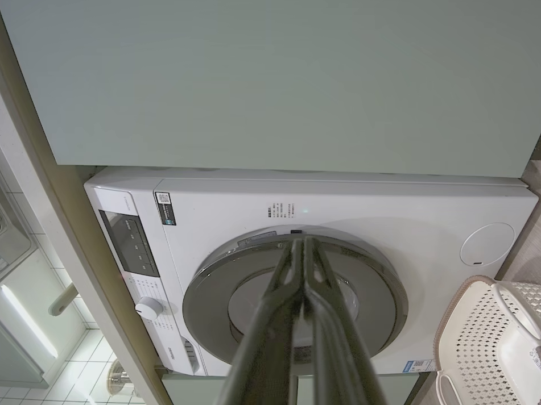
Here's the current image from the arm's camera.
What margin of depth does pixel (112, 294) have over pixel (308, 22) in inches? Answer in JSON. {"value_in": 11.2}
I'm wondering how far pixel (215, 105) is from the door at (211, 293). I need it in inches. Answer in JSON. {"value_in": 14.5}
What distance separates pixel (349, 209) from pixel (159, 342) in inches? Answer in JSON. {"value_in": 24.8}
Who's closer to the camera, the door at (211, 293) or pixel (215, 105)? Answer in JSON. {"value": "pixel (215, 105)"}
